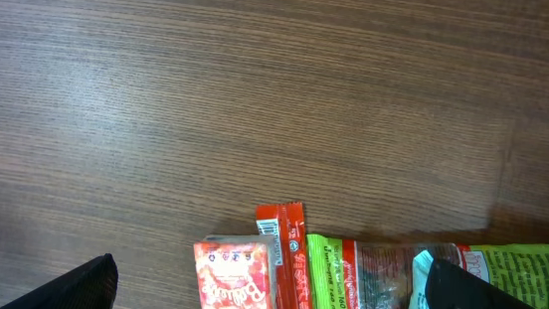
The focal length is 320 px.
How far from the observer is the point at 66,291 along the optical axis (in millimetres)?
72

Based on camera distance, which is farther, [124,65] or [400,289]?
[124,65]

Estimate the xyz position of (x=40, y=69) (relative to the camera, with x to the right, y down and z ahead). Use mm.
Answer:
(-181, -66, 246)

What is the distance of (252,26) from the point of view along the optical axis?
9.36 inches

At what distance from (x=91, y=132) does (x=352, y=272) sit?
217 millimetres

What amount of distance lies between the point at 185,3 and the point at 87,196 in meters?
0.165

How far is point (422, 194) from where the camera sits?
0.764 ft

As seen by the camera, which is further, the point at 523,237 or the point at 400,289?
the point at 523,237

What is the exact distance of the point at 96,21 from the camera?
0.798ft

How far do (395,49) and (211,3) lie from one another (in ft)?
0.457

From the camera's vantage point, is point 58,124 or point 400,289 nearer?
point 400,289

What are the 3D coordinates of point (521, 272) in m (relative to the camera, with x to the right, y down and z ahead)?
(0.150, 0.072, 0.195)

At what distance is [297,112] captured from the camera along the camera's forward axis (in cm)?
23.7

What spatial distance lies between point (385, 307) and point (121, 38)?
0.268 metres

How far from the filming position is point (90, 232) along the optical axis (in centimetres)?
24.5

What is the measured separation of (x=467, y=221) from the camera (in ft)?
0.760

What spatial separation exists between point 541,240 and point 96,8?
370 mm

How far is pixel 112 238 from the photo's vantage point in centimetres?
24.4

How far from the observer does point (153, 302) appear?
243 millimetres

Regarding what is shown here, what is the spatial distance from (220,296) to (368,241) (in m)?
0.110

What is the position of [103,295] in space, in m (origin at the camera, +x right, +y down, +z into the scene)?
(-0.047, 0.039, 0.088)
